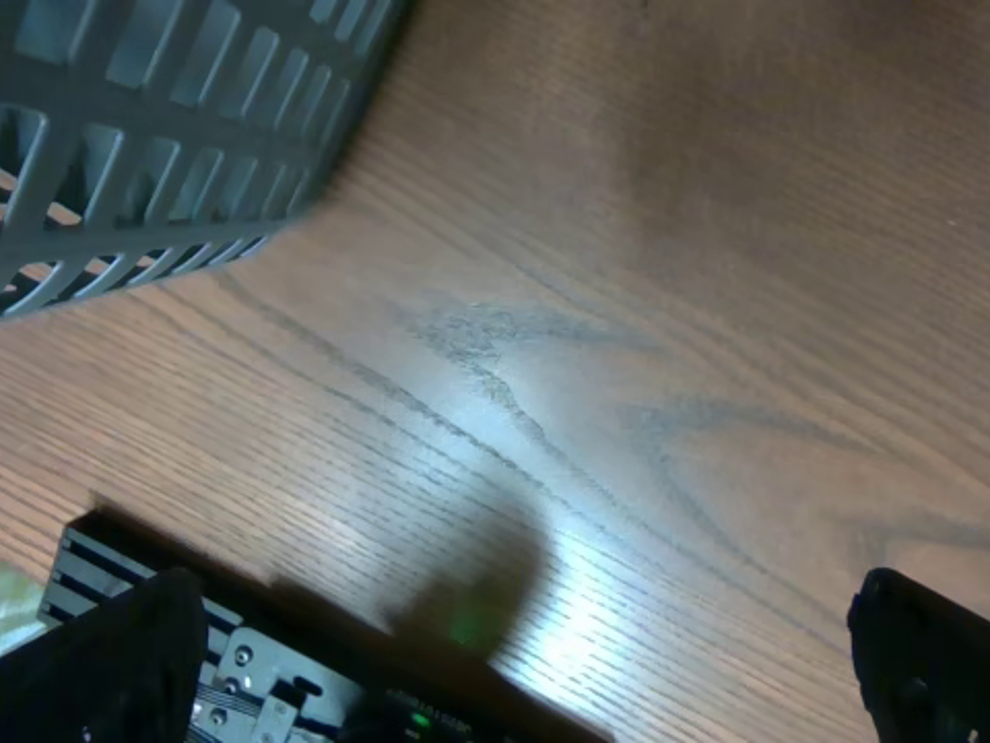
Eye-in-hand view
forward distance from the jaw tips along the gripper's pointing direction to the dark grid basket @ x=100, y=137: 9.0 cm.
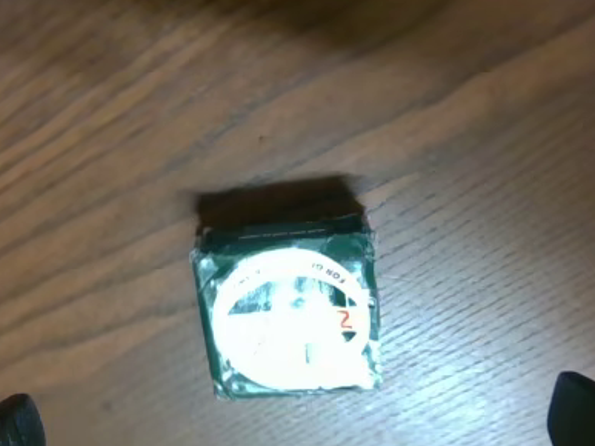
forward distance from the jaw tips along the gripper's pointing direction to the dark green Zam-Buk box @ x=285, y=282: 7.8 cm.
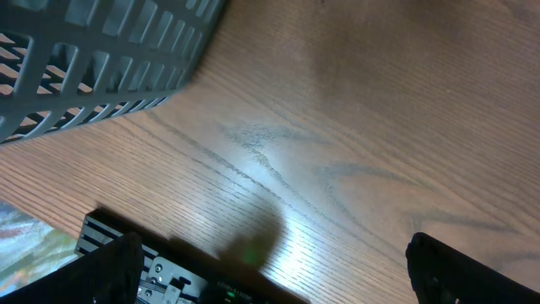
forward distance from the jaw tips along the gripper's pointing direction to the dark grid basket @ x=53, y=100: 6.7 cm.
